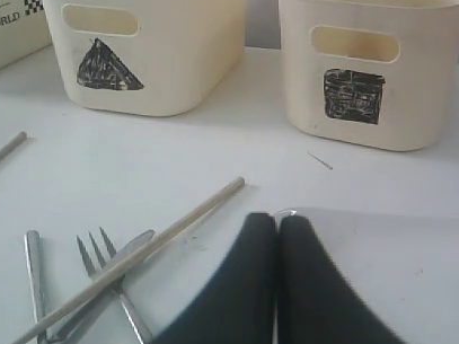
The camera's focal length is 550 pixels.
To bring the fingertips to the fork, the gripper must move 80 mm to the left, 172 mm down and 167 mm forward.
